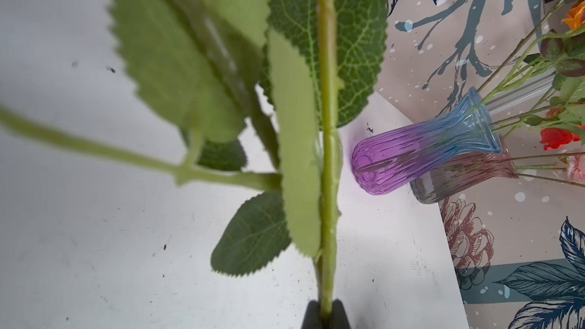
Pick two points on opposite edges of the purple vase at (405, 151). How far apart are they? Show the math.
True span ~ 21.9 cm
Endpoints: (353, 172), (490, 119)
Span in pixels = sqrt((490 - 353)**2 + (172 - 119)**2) = 147 px
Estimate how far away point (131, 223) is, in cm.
20.4
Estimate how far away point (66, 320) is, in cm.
16.3
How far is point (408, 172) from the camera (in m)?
0.424
